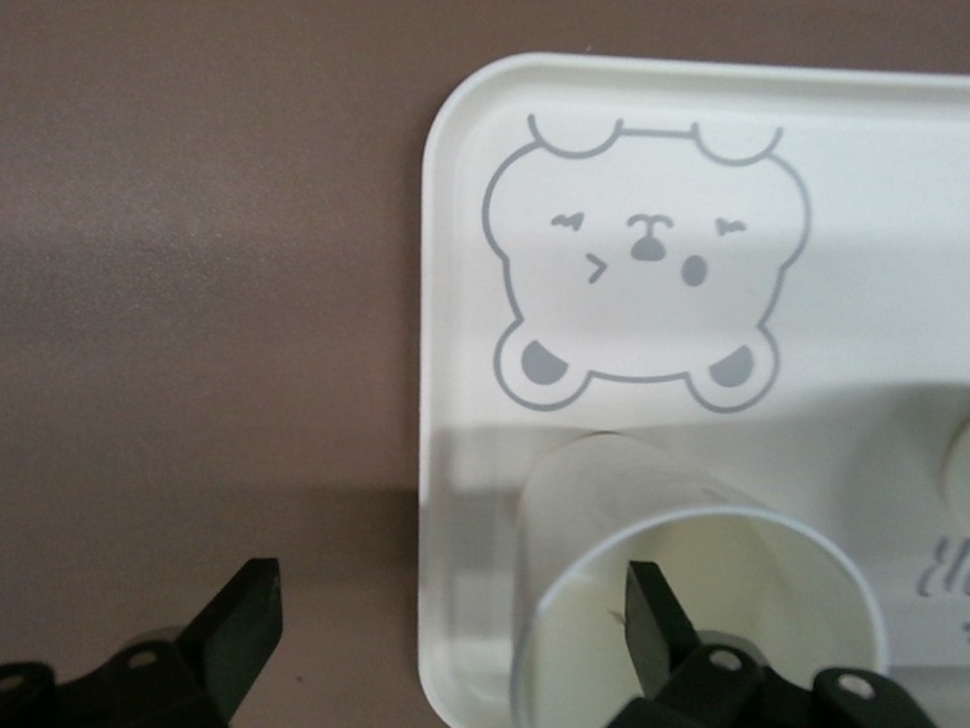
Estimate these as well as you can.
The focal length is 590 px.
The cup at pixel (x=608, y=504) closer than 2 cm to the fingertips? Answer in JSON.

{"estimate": false}

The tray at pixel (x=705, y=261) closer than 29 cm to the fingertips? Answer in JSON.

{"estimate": true}

